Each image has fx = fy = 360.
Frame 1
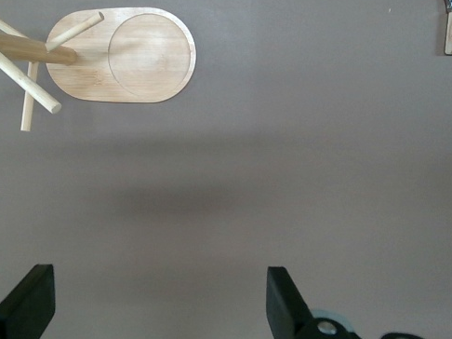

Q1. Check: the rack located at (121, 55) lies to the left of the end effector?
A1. Yes

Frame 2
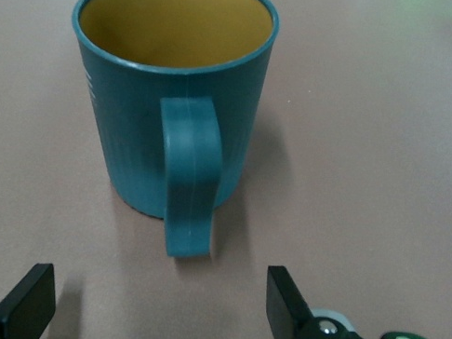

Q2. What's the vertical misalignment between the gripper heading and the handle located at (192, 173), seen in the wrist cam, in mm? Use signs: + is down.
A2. -54

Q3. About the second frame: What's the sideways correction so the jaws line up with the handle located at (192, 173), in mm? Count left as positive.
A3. -13

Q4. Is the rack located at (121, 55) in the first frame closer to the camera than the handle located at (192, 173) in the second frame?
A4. No

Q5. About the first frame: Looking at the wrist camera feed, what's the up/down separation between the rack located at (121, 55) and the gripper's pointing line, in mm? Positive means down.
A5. -146

